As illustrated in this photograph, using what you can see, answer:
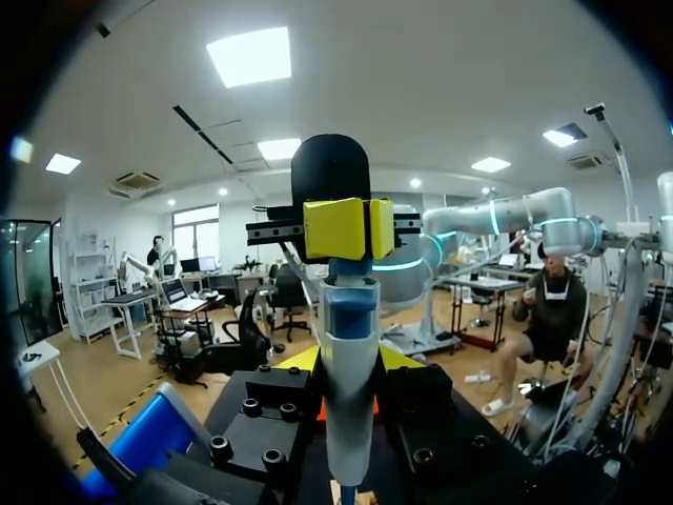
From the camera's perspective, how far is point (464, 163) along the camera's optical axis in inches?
136.84

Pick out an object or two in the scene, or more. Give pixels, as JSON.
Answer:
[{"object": "black rounded cap", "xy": [331, 169]}, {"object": "pipette", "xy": [349, 359]}, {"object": "blue panel", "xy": [148, 443]}]

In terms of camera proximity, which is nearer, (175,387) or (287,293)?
(175,387)

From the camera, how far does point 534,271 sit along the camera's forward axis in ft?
7.518

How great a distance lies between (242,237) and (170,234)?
236.8 cm

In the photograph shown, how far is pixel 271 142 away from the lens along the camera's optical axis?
2.501 meters

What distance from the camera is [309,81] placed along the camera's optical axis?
1.446 metres

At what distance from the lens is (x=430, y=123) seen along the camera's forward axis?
2.242 metres

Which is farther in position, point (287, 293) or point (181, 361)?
point (287, 293)

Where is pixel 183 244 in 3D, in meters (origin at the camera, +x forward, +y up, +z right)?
(4.832, 0.505, -4.431)

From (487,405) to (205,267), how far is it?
19.393 ft

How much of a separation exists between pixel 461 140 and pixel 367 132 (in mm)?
1386

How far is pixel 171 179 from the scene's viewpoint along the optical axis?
285.9 centimetres

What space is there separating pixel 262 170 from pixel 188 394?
3476mm

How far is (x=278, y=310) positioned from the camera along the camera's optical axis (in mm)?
3543

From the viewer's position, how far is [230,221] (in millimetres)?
4910

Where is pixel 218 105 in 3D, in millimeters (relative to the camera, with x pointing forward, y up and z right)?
(1475, 1518, -1247)

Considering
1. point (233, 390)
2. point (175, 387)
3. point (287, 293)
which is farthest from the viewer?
point (287, 293)
